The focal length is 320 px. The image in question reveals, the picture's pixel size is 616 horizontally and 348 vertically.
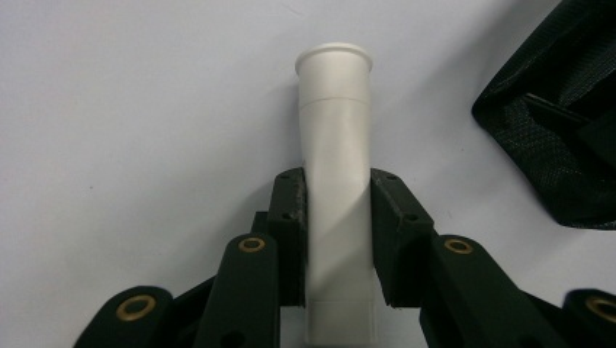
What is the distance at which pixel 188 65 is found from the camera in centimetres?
12.8

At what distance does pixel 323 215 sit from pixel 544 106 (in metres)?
0.067

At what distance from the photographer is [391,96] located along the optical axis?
0.123 meters

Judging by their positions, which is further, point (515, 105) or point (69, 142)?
point (69, 142)

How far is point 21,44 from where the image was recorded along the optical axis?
131 mm

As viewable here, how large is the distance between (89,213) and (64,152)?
0.027m

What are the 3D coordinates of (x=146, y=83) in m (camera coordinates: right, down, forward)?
(-0.065, -0.036, 0.126)

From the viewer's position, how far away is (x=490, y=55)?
127mm

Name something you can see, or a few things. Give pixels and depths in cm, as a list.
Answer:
- white tube [333,180]: 8.5 cm
- pouch [558,145]: 9.3 cm

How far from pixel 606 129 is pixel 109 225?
0.147m

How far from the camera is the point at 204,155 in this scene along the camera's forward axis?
118 mm

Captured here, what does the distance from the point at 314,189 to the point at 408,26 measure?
0.089m

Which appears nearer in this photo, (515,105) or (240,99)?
(515,105)

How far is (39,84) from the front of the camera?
0.126 m

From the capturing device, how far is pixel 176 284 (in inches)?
4.26

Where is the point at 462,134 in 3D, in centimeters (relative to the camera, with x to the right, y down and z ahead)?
(5.9, -1.5, 11.9)

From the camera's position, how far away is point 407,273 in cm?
7.4

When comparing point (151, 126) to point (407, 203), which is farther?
point (151, 126)
